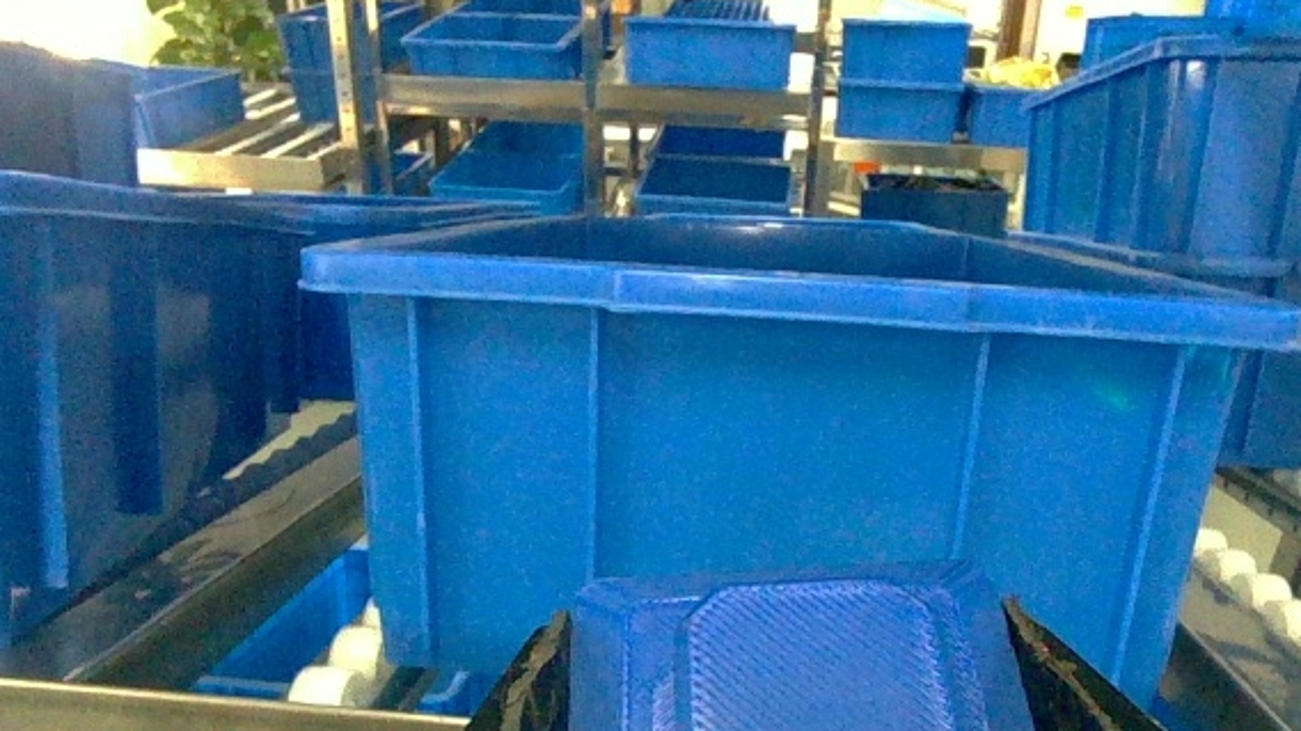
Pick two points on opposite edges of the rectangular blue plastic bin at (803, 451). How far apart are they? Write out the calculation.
True size ≈ 30.4 cm
Opposite edges: (361, 432), (1210, 470)
Size in pixels = √((1210 - 361)² + (470 - 432)²) = 850 px
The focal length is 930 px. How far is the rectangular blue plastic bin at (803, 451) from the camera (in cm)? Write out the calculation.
Depth = focal length × true size / size in pixels = 930 × 30.4 / 850 = 33.3 cm
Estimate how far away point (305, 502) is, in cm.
56.1
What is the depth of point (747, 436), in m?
0.327
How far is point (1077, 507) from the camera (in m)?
0.329
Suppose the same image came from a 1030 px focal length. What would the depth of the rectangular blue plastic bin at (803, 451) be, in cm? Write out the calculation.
Depth = focal length × true size / size in pixels = 1030 × 30.4 / 850 = 36.8 cm
